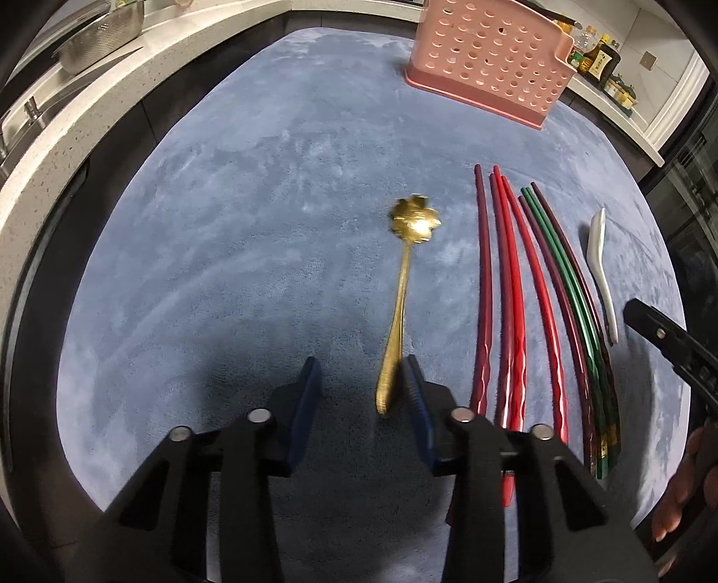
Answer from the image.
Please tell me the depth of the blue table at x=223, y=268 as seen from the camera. 13.4 centimeters
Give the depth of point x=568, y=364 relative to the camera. 13.6 centimeters
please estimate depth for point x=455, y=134 20.6 centimeters
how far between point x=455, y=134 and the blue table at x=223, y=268 21.4 centimeters
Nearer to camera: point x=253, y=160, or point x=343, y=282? point x=343, y=282
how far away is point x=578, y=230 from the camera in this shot 18.5 centimeters
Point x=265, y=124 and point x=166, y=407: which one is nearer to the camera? point x=166, y=407
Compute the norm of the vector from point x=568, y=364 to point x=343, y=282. 15.2 centimeters
